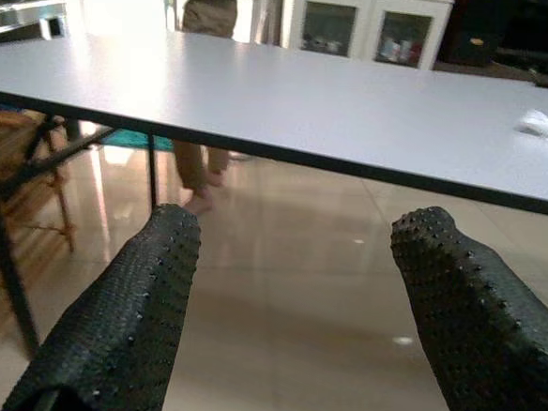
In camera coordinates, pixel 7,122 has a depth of 34.8 inches.
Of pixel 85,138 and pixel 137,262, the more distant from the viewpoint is pixel 85,138.
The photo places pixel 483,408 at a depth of 2.6 inches.
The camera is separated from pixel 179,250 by 3.4 inches.
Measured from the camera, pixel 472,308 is 2.7 inches away.
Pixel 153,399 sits 2.7 inches from the camera.
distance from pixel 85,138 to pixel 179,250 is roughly 32.9 inches
